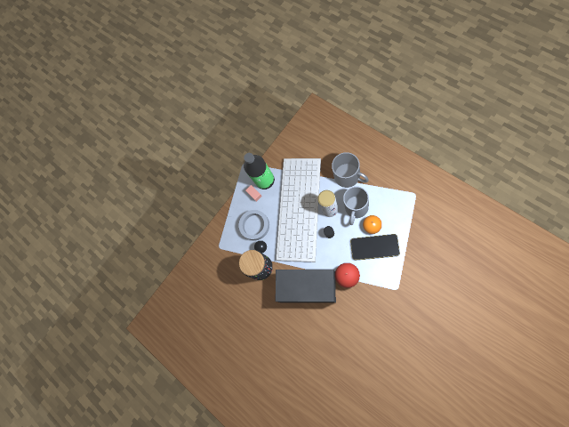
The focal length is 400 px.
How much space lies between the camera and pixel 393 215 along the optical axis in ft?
4.245

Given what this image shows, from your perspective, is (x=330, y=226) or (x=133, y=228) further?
(x=133, y=228)

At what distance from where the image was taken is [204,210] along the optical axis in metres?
2.445

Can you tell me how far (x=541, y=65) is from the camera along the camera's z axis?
2271 millimetres

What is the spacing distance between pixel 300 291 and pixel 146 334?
56.3 cm

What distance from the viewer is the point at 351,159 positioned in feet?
4.329

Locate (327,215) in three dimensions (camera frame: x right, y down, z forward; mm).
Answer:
(141, 7, 1315)

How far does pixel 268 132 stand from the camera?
98.33 inches

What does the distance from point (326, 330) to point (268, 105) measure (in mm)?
1688

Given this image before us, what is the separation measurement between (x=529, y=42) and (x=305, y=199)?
1.910 metres

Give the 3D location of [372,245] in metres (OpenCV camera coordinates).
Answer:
(0.281, 0.100, 1.274)

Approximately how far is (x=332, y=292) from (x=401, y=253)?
10.15 inches

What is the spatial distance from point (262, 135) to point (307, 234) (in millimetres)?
1323

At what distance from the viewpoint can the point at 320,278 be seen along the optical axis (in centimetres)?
120.7

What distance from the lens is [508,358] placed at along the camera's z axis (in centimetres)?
113.0

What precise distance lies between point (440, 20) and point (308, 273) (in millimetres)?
2052

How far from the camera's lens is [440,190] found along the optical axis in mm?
1287

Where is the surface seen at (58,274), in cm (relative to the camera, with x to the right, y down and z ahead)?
(-142.5, 38.3, 252.6)

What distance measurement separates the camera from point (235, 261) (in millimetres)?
1359

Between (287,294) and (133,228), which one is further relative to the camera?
(133,228)

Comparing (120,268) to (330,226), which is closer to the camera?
(330,226)
